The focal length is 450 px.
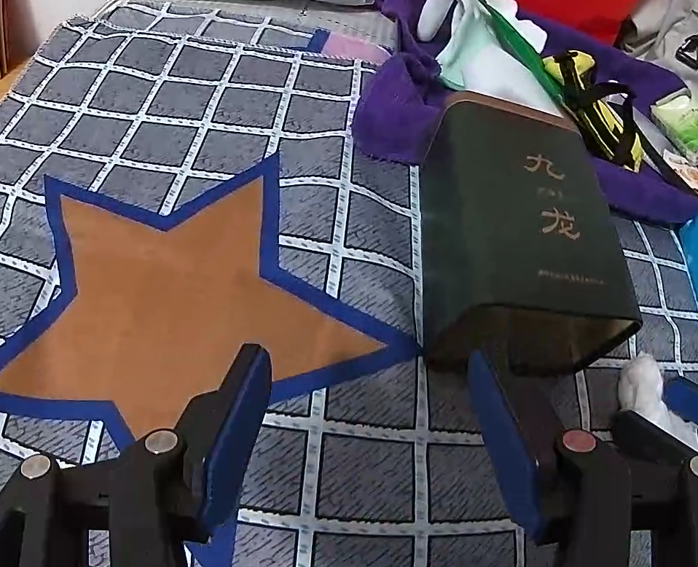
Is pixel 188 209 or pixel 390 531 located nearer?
pixel 390 531

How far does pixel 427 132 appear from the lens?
229mm

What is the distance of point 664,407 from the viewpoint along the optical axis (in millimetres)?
182

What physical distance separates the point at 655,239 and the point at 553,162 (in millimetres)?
154

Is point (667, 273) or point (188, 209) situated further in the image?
point (667, 273)

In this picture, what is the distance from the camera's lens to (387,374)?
0.607 feet

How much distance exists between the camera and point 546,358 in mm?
180

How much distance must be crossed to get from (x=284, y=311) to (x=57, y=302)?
103mm

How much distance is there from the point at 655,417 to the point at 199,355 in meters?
0.216

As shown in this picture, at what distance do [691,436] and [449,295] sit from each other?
178 mm

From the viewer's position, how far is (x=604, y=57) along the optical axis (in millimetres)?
354

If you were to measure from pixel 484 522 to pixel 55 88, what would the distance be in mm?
341

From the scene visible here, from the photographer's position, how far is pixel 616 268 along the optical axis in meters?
0.158

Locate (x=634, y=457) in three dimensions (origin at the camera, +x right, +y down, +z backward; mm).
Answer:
(124, 80, -158)

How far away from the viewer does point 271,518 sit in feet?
0.483

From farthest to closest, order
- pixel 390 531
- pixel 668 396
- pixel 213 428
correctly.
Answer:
pixel 668 396 → pixel 390 531 → pixel 213 428

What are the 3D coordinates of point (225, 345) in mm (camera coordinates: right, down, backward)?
(-50, 26, -178)

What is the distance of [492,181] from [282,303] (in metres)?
0.101

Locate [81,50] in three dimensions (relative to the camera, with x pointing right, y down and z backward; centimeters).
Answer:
(-19.6, -16.1, -24.8)

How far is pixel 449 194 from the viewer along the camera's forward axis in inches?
7.15

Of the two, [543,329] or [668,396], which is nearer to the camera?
[543,329]

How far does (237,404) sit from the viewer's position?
0.093 m

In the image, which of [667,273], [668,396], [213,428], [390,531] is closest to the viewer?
[213,428]
